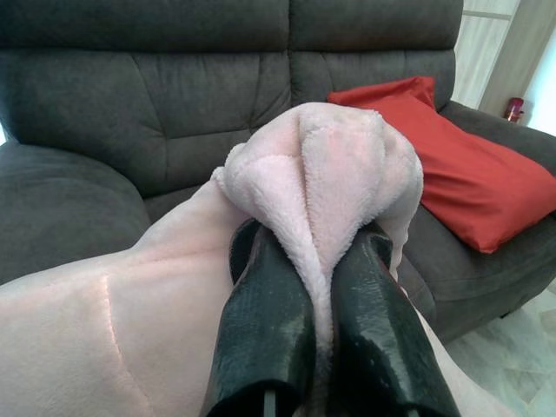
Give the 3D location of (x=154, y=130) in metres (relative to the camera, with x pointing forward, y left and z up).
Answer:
(0.801, 0.286, 0.169)

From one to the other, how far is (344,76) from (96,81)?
2.158 feet

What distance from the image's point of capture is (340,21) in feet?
3.20

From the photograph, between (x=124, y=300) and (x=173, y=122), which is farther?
(x=173, y=122)

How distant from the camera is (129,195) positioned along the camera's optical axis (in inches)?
29.16

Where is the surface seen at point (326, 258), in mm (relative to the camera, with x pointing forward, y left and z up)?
(64, -8, -10)

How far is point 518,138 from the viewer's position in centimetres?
103.6

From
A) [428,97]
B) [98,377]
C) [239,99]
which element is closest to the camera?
[98,377]

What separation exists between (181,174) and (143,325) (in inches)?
30.75

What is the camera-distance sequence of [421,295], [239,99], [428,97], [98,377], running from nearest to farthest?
[98,377]
[421,295]
[239,99]
[428,97]

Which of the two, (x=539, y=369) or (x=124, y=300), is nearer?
(x=124, y=300)

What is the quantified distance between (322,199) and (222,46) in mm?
891

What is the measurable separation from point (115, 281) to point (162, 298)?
0.058 feet

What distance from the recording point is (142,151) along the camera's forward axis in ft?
2.60

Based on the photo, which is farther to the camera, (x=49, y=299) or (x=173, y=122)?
(x=173, y=122)

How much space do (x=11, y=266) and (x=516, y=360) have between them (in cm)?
128.3

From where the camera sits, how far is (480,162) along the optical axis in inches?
34.18

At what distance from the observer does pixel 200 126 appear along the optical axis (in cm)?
85.1

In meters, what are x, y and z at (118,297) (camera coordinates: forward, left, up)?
(0.105, 0.048, -0.028)

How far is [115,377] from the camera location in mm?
96

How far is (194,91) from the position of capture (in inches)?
32.79

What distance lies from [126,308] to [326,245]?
6.9cm

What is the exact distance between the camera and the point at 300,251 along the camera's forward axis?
6.4cm
